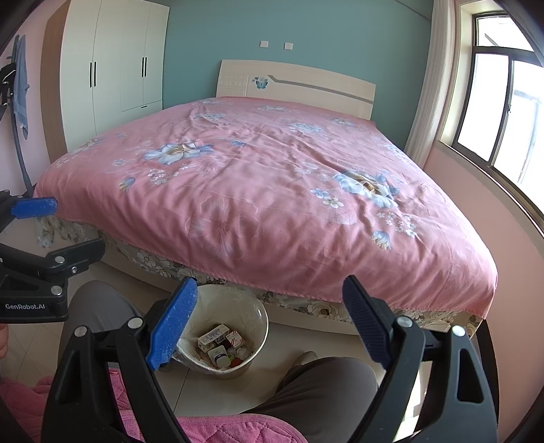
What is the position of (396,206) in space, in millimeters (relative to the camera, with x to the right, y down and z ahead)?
(358, -44, 534)

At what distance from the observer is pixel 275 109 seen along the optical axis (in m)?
1.623

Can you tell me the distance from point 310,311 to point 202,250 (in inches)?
12.72

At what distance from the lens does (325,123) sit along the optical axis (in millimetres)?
1400

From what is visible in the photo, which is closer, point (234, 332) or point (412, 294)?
point (412, 294)

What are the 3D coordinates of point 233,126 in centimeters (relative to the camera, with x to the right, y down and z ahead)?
(-18.6, -46.9, 96.1)

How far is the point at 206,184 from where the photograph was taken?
473mm

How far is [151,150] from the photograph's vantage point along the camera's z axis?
0.636 meters

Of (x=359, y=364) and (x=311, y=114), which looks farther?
(x=311, y=114)

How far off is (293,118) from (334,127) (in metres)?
0.295

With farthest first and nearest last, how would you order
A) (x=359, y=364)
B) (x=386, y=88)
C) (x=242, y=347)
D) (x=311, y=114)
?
(x=386, y=88) → (x=311, y=114) → (x=242, y=347) → (x=359, y=364)

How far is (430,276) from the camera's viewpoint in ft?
1.253

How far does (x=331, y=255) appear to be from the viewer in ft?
1.313

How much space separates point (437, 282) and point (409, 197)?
315 millimetres

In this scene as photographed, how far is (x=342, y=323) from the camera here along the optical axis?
66.7cm

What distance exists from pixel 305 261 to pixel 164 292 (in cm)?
71.7

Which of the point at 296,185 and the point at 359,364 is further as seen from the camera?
the point at 296,185

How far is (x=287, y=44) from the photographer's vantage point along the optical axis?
1.760 meters

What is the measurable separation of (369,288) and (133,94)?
2831 millimetres

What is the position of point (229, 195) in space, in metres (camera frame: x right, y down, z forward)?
(-0.093, -0.055, 0.451)

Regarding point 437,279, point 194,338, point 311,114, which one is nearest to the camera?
point 437,279

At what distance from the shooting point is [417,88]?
1.661m

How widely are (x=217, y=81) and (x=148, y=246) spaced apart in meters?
2.470
